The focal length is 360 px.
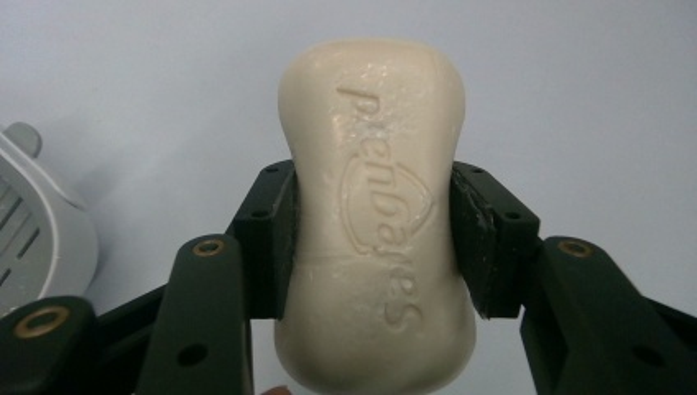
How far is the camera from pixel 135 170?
20.2cm

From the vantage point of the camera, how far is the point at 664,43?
0.763 feet

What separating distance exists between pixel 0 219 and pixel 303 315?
166 millimetres

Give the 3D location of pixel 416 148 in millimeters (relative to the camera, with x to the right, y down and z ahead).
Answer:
(16, -11, 82)

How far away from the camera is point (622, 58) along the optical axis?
22.9 cm

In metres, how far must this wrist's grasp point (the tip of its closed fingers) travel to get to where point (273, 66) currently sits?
0.15

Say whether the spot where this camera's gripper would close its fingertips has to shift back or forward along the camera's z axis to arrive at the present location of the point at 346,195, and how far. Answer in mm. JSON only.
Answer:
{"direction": "back", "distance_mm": 27}

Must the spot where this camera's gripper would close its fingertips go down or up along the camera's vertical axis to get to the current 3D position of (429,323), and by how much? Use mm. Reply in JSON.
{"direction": "down", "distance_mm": 32}

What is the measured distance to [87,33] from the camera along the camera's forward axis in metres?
0.23

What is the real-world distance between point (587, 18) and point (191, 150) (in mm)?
267

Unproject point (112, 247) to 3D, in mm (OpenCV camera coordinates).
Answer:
(-126, 27, 190)

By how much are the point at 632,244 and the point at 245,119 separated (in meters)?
0.23

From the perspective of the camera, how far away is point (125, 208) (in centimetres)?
19.6

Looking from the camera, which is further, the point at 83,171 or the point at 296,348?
the point at 83,171

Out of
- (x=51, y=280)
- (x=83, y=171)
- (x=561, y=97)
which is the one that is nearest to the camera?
(x=51, y=280)

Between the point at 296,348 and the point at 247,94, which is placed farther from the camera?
the point at 247,94

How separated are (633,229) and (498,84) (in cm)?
11.3

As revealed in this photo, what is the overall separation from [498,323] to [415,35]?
0.589ft

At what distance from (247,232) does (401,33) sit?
0.664 ft

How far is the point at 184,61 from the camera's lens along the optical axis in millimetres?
221

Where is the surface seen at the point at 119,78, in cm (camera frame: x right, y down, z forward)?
(-14.1, -7.3, 21.7)

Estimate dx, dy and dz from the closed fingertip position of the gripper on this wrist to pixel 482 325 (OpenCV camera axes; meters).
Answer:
(0.064, 0.070, 0.076)

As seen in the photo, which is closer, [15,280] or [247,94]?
[15,280]

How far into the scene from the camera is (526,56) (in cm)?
22.7

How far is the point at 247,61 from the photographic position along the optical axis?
22.3cm

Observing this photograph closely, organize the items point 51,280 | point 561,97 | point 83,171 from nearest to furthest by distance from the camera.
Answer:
1. point 51,280
2. point 83,171
3. point 561,97

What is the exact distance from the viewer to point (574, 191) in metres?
0.20
